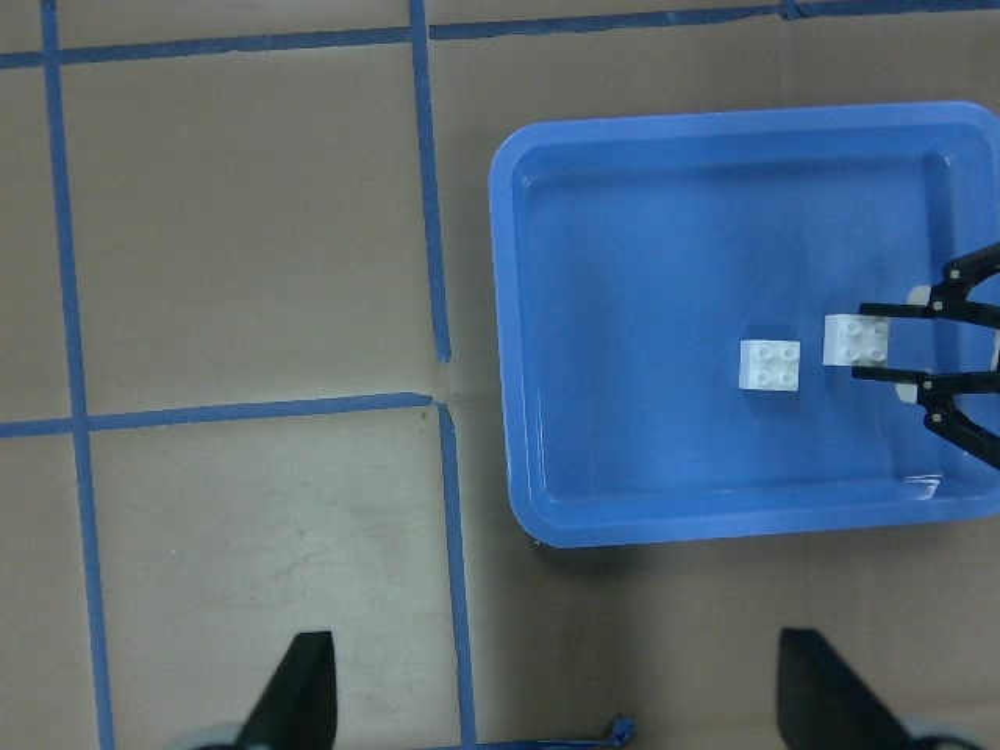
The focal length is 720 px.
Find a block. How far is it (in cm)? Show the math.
Location: (769, 363)
Edges: (741, 364), (797, 364)
Size in the image = 797 - 741 = 56 px
True size ~ 3.5 cm
Depth = focal length * true size / size in the image = 720 * 3.5 / 56 = 45.0 cm
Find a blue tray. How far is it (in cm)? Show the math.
Location: (658, 241)
Edges: (742, 113), (765, 533)
Size in the image = sqrt((765 - 742)**2 + (533 - 113)**2) = 421 px
True size ~ 26.5 cm
Depth = focal length * true size / size in the image = 720 * 26.5 / 421 = 45.3 cm
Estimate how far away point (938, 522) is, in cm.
49.3
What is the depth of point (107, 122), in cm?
48.1
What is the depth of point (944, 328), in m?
0.490
